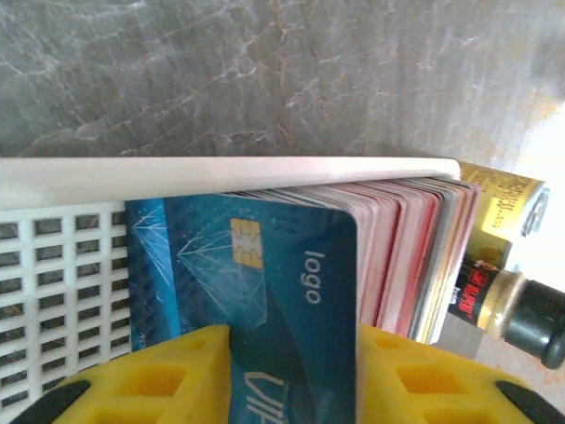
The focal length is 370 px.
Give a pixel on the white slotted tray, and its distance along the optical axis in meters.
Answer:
(223, 170), 0.082 meters

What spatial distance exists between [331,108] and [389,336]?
0.107 metres

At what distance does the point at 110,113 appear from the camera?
0.327 ft

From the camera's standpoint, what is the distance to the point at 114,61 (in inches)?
3.78

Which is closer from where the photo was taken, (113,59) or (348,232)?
(348,232)

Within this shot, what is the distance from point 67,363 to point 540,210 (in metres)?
0.279

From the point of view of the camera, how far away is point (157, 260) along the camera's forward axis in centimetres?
9.9

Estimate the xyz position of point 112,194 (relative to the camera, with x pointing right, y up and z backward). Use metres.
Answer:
(-0.031, 0.003, -0.066)

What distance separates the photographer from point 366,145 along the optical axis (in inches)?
7.30

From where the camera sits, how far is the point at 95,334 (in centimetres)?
11.2

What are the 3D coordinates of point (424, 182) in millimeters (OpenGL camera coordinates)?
(54, 11, -137)

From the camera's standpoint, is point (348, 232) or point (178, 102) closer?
point (348, 232)

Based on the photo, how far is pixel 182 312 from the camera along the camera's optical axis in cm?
9.7

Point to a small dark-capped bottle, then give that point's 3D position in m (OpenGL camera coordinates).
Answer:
[530, 321], at (0.124, -0.055, -0.179)

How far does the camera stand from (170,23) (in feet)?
0.335

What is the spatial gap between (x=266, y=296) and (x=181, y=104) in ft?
0.220

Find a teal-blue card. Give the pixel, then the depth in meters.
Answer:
(270, 265), 0.078 meters

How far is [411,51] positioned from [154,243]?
6.39 inches

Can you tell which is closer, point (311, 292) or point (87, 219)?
point (311, 292)

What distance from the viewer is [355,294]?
0.067m

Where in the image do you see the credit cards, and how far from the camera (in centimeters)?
(409,246), 10.8 centimeters
